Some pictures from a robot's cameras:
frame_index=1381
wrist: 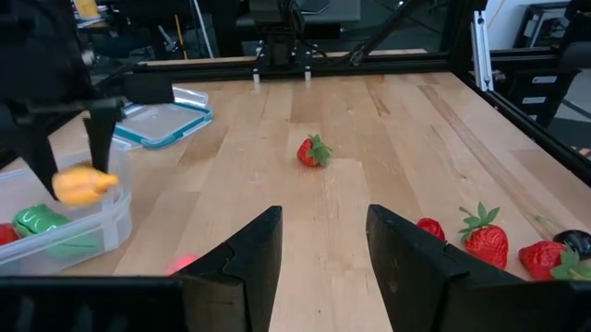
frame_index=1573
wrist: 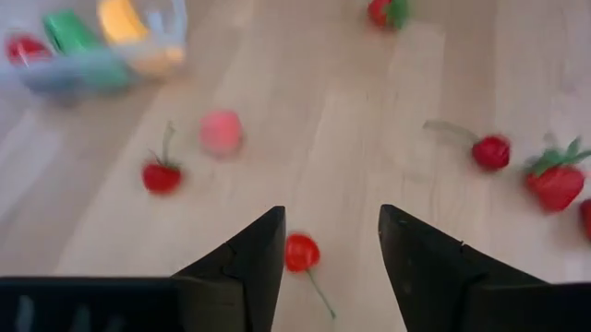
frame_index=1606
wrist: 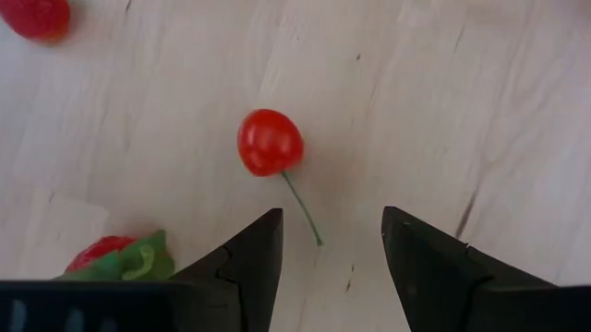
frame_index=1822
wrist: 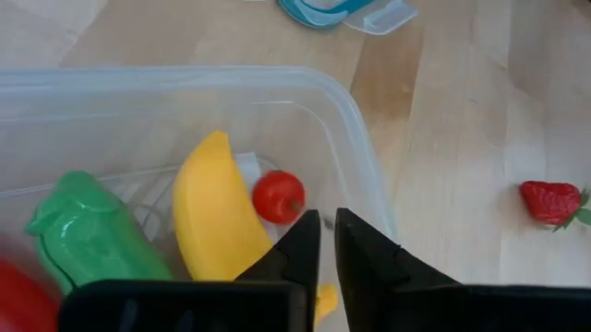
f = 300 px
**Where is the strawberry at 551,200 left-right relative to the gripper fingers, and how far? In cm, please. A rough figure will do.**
right: 17 cm

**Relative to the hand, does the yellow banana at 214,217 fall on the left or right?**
left

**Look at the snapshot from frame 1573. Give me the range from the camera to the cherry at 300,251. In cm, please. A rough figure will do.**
18 cm

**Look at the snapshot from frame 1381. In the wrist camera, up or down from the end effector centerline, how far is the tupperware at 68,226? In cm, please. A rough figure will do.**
down: 7 cm

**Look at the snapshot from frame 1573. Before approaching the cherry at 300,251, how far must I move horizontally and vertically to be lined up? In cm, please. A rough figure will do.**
left: 1 cm, down: 6 cm

